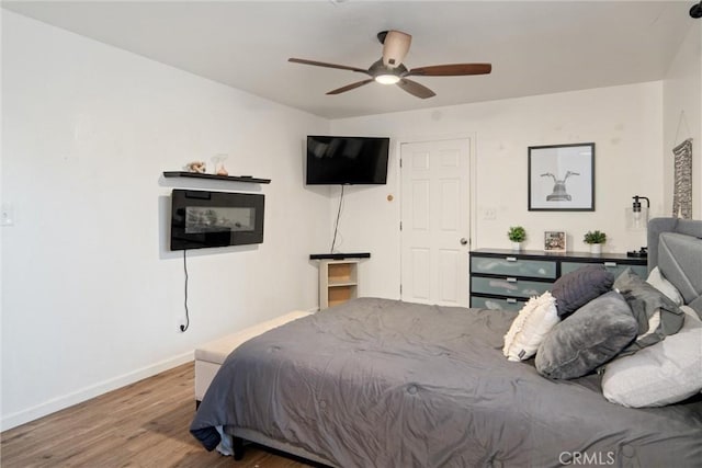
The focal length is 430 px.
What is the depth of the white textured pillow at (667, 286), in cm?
215.5
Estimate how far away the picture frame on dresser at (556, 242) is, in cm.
432.0
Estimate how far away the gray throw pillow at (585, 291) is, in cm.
195.3
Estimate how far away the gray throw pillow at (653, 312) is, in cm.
169.5
